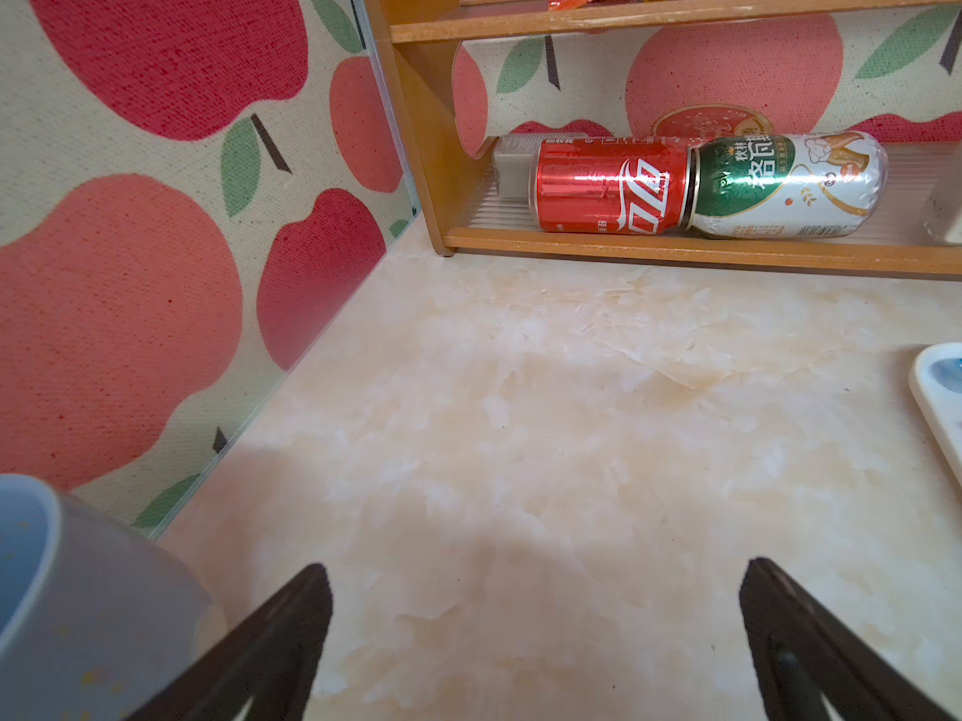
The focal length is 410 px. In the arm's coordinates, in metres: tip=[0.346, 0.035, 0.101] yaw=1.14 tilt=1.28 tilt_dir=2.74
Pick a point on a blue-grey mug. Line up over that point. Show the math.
Blue-grey mug: at (50, 591)
Where the gripper would land: (550, 671)
Error right in the picture ≈ -0.127 m
Error up in the picture ≈ 0.002 m
Picture right, in the arm's axes = (cos(yaw), sin(yaw)) = (cos(1.14), sin(1.14)) = (0.418, 0.909)
Picture up, in the arm's axes = (-sin(yaw), cos(yaw)) = (-0.909, 0.418)
Move = error right × picture right + error up × picture up = -0.127 × (0.418, 0.909) + 0.002 × (-0.909, 0.418) = (-0.055, -0.115) m
Goal = tip + move = (0.346, 0.035) + (-0.055, -0.115) = (0.291, -0.080) m
Length of the move = √((-0.055)² + (-0.115)²) = 0.127 m
Lined up before moving (within 0.02 m)? 0.127 ≥ 0.02, so no
